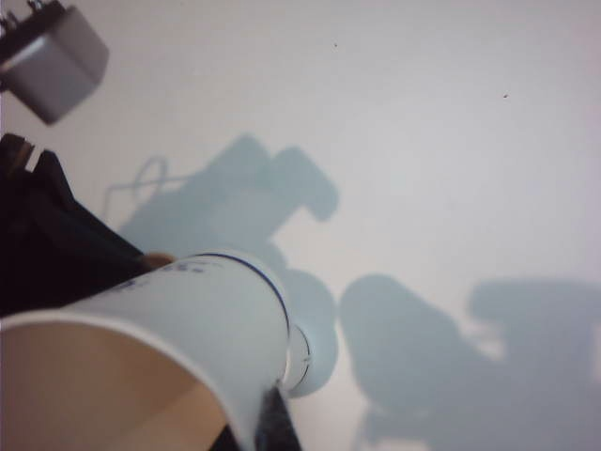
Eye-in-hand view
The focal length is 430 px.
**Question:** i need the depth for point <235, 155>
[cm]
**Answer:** 42.1 centimetres

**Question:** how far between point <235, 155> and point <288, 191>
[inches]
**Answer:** 2.8 inches

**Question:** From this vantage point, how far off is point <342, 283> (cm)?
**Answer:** 35.4 centimetres

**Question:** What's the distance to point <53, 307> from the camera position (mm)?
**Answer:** 199 millimetres

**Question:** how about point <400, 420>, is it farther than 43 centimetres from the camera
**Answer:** No

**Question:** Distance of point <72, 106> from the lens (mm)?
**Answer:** 154 millimetres

